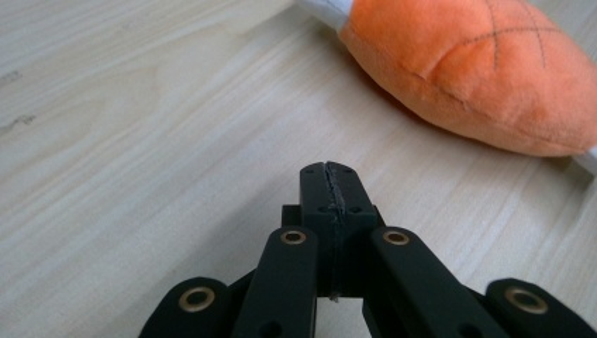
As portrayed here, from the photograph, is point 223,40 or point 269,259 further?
point 223,40

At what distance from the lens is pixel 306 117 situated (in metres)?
0.155

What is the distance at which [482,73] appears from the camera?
121mm

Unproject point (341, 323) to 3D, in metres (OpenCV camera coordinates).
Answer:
(0.017, 0.060, 0.119)

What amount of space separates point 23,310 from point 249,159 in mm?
99

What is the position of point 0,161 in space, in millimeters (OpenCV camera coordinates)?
(-126, -3, 129)

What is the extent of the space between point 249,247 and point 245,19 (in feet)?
0.429

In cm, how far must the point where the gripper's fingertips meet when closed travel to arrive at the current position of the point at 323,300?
4.5

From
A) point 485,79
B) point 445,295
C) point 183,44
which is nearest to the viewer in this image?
point 445,295

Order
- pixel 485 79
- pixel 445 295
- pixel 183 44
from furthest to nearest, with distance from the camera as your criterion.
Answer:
pixel 183 44
pixel 485 79
pixel 445 295

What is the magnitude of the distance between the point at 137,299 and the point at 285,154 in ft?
0.276

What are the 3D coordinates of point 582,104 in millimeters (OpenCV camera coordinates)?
(116, -26, 124)

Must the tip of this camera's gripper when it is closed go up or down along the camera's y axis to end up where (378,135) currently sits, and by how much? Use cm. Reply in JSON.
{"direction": "up", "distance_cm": 2.4}

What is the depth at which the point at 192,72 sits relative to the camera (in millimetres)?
158

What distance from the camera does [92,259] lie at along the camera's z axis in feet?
0.386

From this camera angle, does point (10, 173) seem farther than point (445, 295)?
Yes

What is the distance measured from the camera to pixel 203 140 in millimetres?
144

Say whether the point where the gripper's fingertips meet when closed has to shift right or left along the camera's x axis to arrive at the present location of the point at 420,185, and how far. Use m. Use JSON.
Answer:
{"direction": "right", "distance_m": 0.049}

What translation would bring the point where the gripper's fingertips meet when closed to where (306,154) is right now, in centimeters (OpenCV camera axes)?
(-0.6, -1.5, 3.3)

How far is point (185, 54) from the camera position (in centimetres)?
16.2

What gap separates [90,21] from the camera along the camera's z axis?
0.164 m

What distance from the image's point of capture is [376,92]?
6.57 inches

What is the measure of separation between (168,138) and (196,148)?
0.014m

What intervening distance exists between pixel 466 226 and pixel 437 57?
0.254ft

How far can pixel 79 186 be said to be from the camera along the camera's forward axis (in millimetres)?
128

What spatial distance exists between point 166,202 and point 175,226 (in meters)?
0.011

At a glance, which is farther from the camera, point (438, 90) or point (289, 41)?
point (289, 41)
